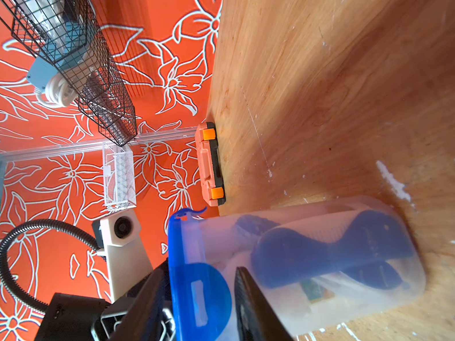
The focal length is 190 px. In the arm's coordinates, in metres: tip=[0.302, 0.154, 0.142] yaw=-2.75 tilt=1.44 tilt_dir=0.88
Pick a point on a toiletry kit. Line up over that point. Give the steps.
Toiletry kit: at (327, 253)
Going straight down, the gripper lands at: (208, 277)
Gap right in the image ≈ -0.003 m
Gap up in the image ≈ -0.008 m, ignoring height (the point only appears above the landing spot because of the viewpoint)
Image right, in the arm's axes = (cos(yaw), sin(yaw)) = (cos(-2.75), sin(-2.75)) = (-0.924, -0.382)
Image up, in the arm's axes = (-sin(yaw), cos(yaw)) = (0.382, -0.924)
Move = gap right × image right + gap up × image up = -0.003 × (-0.924, -0.382) + (-0.008) × (0.382, -0.924) = (0.000, 0.009) m
New position = tip + move = (0.302, 0.154) + (0.000, 0.009) = (0.302, 0.163) m
Length of the move = √(0.000² + 0.009²) = 0.009 m
Already lined up (within 0.02 m)? 0.009 < 0.02, so yes
